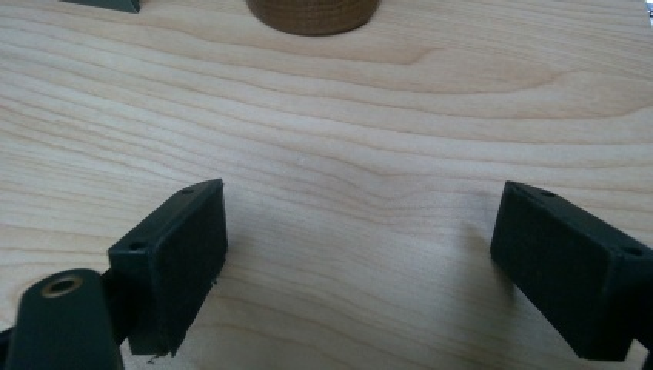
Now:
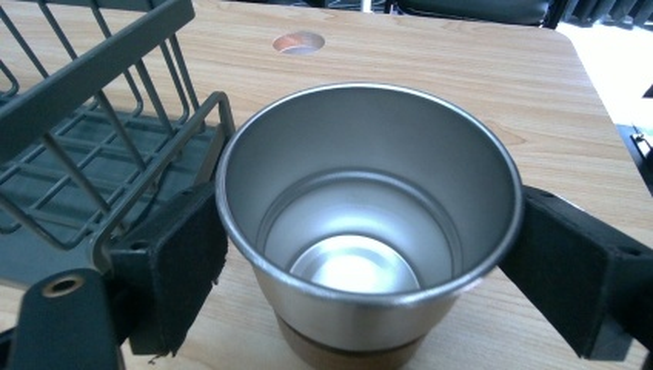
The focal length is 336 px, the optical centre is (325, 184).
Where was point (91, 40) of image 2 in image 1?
out of view
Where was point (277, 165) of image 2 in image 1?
out of view
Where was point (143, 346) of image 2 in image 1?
on the gripper
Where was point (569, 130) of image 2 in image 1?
out of view
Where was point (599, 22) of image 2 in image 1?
out of view
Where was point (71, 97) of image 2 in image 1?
out of view
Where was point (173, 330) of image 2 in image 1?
on the gripper
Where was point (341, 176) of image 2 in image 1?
out of view
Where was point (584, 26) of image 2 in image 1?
out of view
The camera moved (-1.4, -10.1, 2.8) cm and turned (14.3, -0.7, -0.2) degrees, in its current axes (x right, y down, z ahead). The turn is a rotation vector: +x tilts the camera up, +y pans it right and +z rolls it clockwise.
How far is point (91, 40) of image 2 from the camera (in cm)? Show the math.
In image 1: out of view, so can't triangulate
Depth ≈ 32.9 cm
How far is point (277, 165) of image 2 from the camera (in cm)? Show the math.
In image 1: out of view, so can't triangulate
Depth ≈ 10.5 cm
